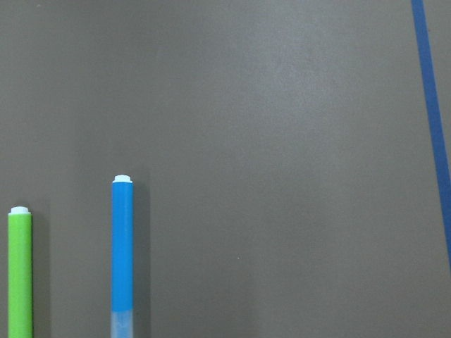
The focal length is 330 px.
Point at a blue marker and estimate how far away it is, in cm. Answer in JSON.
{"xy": [122, 184], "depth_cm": 24.9}
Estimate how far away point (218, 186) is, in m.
0.259
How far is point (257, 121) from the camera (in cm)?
26.9
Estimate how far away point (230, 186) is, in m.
0.259
